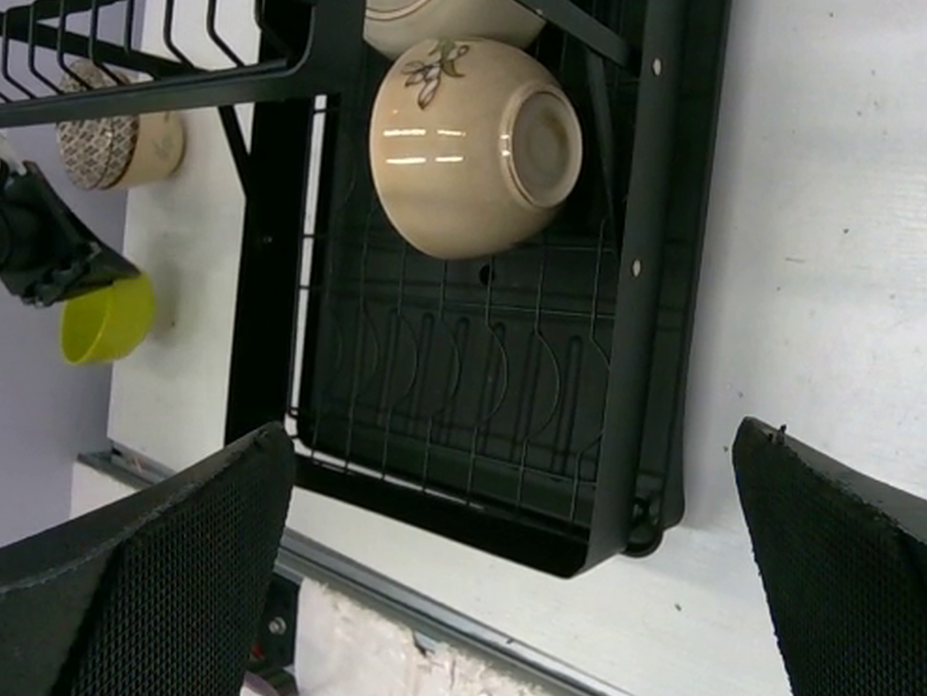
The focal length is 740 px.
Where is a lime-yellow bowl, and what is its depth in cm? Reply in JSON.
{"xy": [107, 321], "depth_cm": 65.2}
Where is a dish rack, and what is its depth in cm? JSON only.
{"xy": [488, 402], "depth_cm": 47.7}
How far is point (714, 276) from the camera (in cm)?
42.0
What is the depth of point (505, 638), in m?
0.502
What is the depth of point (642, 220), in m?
0.351
